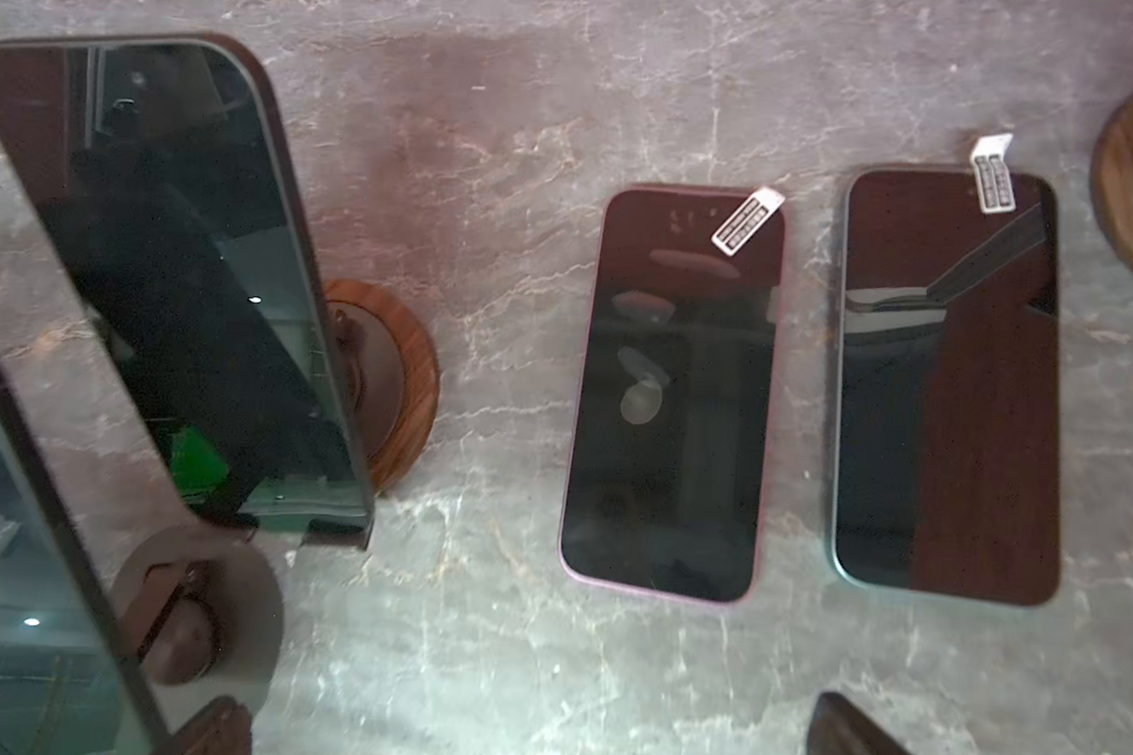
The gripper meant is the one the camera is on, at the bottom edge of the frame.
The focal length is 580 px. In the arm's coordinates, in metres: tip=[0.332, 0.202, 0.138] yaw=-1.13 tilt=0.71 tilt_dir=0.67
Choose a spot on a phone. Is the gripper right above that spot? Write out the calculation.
Phone: pixel (660, 512)
Going straight down, the gripper lands at: (576, 625)
Error right in the picture ≈ 0.033 m
Error up in the picture ≈ 0.039 m
Picture right, in the arm's axes = (cos(yaw), sin(yaw)) = (cos(-1.13), sin(-1.13)) = (0.427, -0.904)
Picture up, in the arm's axes = (-sin(yaw), cos(yaw)) = (0.904, 0.427)
Move = error right × picture right + error up × picture up = 0.033 × (0.427, -0.904) + 0.039 × (0.904, 0.427) = (0.049, -0.013) m
Target = tip + move = (0.332, 0.202) + (0.049, -0.013) = (0.381, 0.189) m
Length of the move = √(0.049² + (-0.013)²) = 0.051 m
Lined up (within 0.02 m)? 0.051 ≥ 0.02, so no
